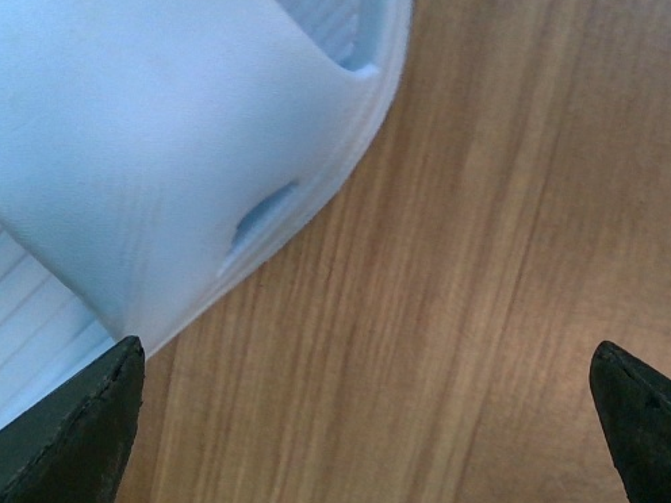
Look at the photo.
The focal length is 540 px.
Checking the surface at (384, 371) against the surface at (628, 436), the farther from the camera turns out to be the surface at (384, 371).
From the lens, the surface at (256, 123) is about 11.9 centimetres away.
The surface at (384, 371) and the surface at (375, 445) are 2.6 centimetres apart.
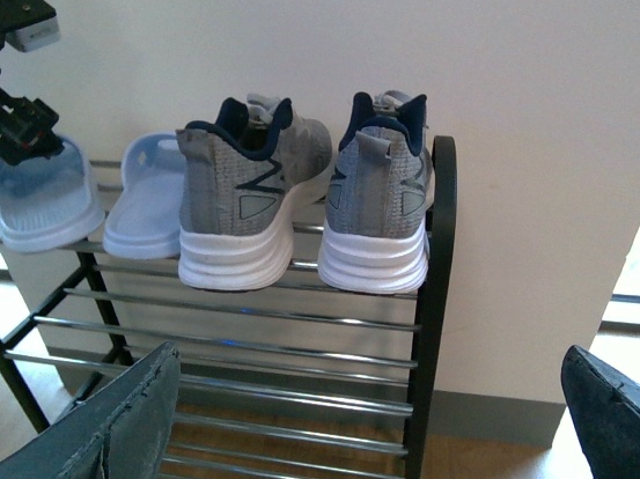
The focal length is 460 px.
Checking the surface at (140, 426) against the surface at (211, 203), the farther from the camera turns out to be the surface at (211, 203).
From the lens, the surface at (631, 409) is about 7.5 centimetres away.
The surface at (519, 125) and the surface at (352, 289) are 30.1 centimetres apart.
